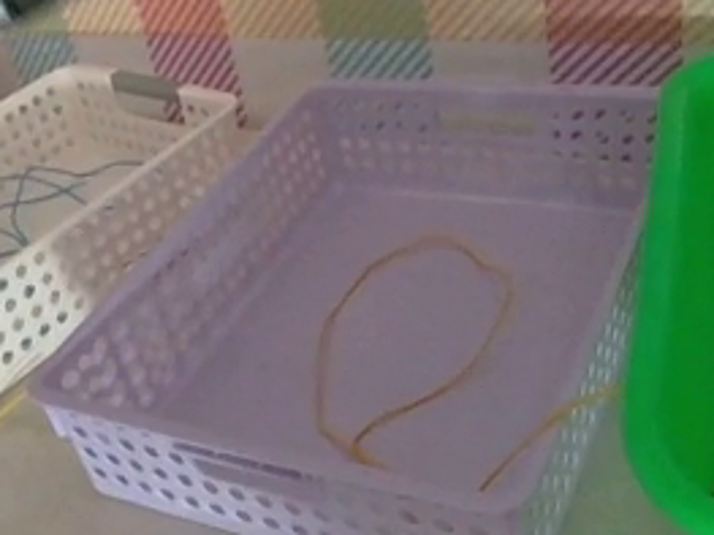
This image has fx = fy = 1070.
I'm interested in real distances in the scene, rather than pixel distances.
Going straight from the spot at (x=571, y=283) to the spot at (x=479, y=283) covers 2.1 inches.
Going straight from the spot at (x=128, y=150) to the spot at (x=563, y=403) covers 19.7 inches.
Going straight from the spot at (x=283, y=9) to the spot at (x=639, y=128) covers 11.8 inches.
